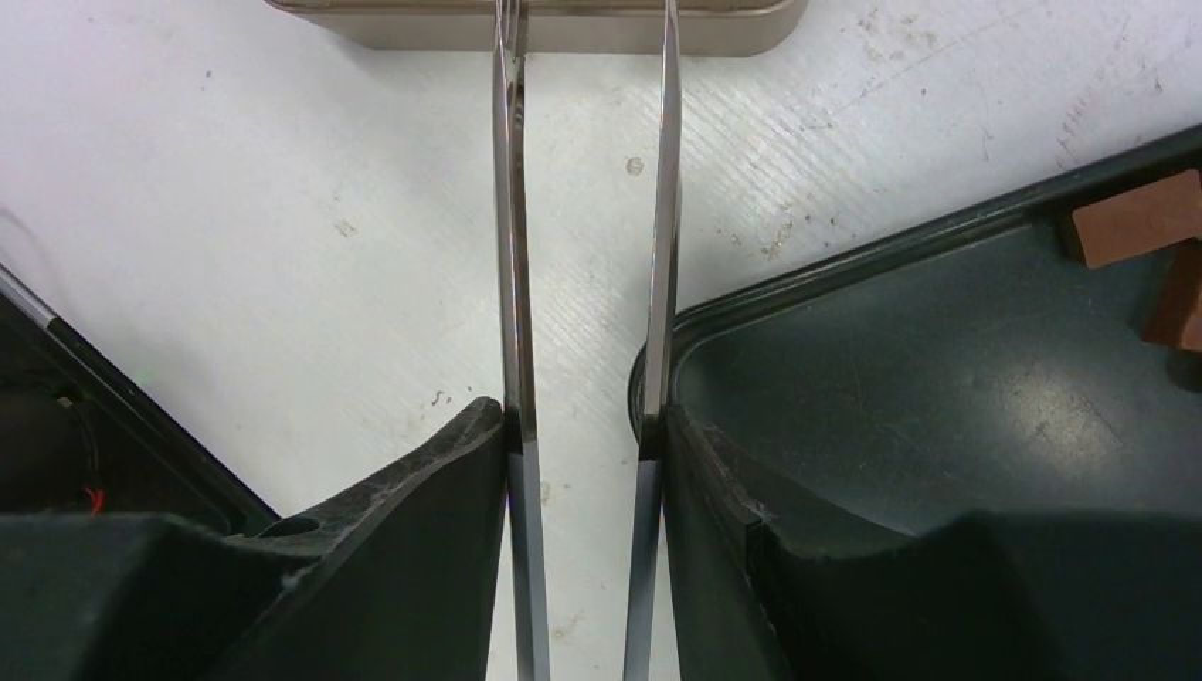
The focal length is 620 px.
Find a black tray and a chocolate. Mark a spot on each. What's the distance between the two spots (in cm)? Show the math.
Black tray: at (933, 372), depth ≈ 23.4 cm
Chocolate: at (1146, 219), depth ≈ 19.6 cm
Gap in the image plane ≈ 7.1 cm
Depth gap = 23.4 - 19.6 = 3.8 cm
Straight-line distance = sqrt(gap in the image plane^2 + depth gap^2) = sqrt(7.1^2 + 3.8^2) = 8.1 cm
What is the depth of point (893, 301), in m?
0.231
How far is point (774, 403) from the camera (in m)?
0.247
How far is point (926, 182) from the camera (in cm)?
22.1
